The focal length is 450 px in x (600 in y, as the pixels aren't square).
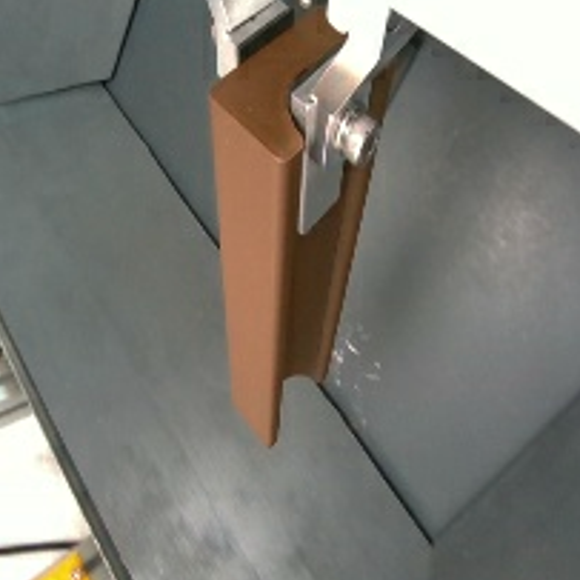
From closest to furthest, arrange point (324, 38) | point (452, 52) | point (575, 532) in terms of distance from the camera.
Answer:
point (324, 38) < point (575, 532) < point (452, 52)

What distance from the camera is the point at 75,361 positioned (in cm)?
41.5

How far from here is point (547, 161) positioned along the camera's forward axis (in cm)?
31.1

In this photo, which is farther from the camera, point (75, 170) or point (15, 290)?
point (75, 170)

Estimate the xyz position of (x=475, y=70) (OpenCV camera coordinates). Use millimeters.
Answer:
(135, -120, 326)

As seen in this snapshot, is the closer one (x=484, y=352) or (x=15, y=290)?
(x=484, y=352)

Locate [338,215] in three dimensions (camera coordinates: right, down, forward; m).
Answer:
(0.018, -0.021, 0.164)

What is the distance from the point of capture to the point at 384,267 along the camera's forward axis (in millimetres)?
378

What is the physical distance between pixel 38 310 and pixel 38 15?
0.248 meters

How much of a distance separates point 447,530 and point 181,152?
368 millimetres

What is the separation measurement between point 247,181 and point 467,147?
0.259m

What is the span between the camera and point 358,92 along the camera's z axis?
11.0 centimetres

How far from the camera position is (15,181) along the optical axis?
473 mm

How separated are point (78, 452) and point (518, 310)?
0.372m

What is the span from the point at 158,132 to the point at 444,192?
1.017ft

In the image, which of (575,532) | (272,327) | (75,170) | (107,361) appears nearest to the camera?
(272,327)

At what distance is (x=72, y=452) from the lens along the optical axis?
0.390 metres

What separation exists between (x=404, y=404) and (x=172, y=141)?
0.312 meters

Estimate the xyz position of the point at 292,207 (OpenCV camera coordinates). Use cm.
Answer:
(0.1, -1.8, 12.5)

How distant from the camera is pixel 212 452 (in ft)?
1.291

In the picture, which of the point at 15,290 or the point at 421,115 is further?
the point at 15,290

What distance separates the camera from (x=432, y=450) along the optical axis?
0.377m

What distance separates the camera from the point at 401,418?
387mm
